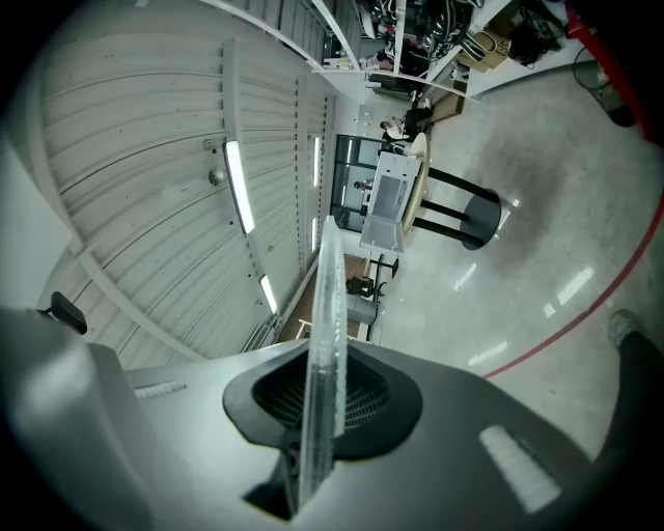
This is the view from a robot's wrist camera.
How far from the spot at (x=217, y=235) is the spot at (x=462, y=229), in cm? It's about 322.2cm.
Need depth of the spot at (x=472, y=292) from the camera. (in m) That's 1.106m.
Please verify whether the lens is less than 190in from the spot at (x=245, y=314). yes
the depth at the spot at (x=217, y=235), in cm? About 206.8cm.
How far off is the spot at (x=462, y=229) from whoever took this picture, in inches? 54.9in.
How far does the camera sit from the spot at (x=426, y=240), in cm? Depth: 243.6cm.
